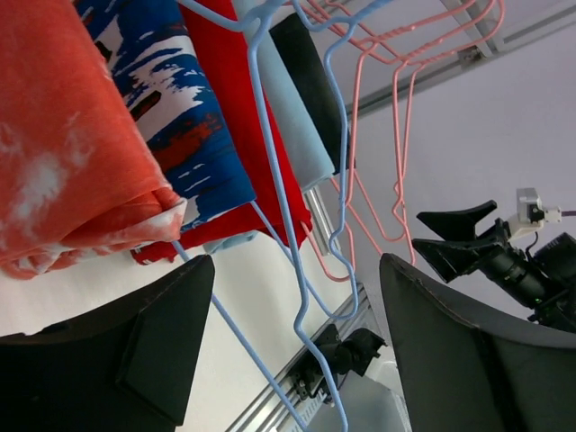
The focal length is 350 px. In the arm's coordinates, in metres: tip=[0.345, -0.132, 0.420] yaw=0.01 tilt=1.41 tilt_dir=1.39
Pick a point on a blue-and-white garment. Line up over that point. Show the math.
Blue-and-white garment: at (140, 35)
Going straight down, the gripper lands at: (22, 335)
Offset right in the picture ≈ -0.046 m (measured in the arm's xy plane; from this camera angle, the point appears right of the landing spot)
Offset up in the picture ≈ 0.210 m
Picture right, in the arm's axes = (cos(yaw), sin(yaw)) = (cos(0.01), sin(0.01)) = (1.000, 0.010)
Picture up, in the arm's axes = (-sin(yaw), cos(yaw)) = (-0.010, 1.000)
Move = offset right * picture right + offset up * picture up = -0.046 * (1.000, 0.010) + 0.210 * (-0.010, 1.000) = (-0.048, 0.210) m
Goal = tip + move = (0.345, -0.132) + (-0.048, 0.210) = (0.297, 0.078) m
Distance to move = sqrt((-0.048)^2 + 0.210^2) = 0.215 m
Lined up already (within 0.02 m)? 0.215 >= 0.02, so no
